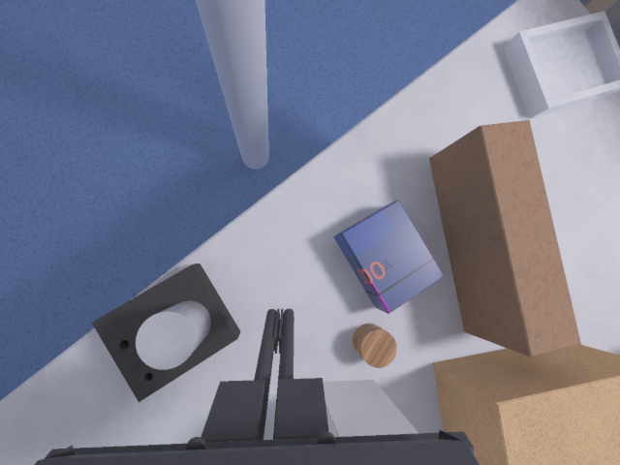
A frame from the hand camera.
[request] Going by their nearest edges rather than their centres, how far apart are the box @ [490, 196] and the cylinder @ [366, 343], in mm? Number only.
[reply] 69
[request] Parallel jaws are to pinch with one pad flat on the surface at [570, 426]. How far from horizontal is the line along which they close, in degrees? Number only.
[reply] 90
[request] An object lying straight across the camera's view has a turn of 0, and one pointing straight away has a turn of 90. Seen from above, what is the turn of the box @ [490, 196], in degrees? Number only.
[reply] 80
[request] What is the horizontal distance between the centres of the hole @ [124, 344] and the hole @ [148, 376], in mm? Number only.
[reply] 27
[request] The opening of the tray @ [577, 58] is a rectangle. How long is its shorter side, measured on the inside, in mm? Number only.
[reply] 60
